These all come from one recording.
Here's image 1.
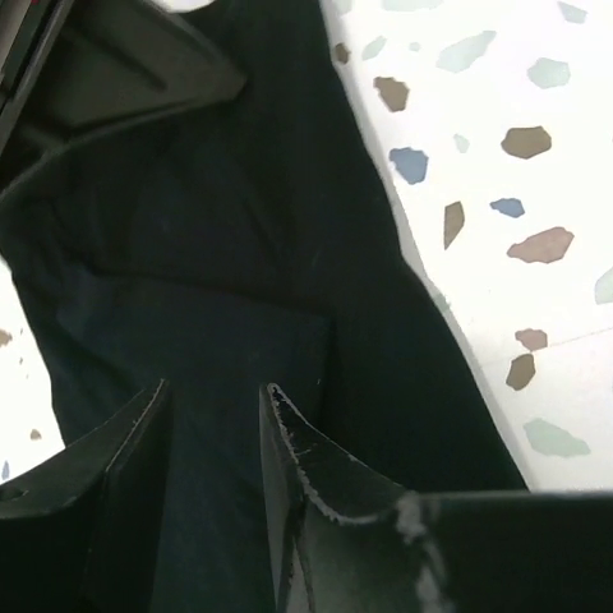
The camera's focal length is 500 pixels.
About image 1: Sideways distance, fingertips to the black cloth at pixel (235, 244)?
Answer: right by 0.5 cm
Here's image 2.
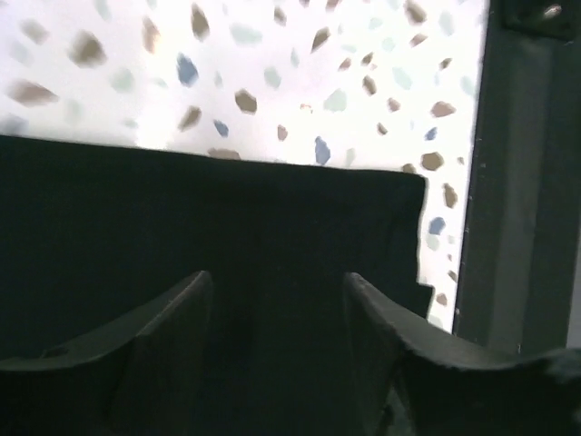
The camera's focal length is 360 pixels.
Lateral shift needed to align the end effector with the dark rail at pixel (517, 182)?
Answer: right by 18.9 cm
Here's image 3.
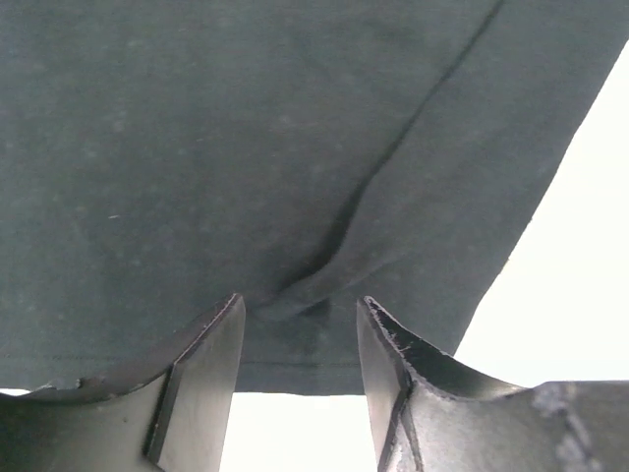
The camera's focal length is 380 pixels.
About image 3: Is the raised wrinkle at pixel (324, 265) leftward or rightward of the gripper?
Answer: right
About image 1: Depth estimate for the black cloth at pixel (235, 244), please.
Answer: 23.8 cm
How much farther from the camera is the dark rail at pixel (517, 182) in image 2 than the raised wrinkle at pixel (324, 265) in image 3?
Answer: 10.3 cm
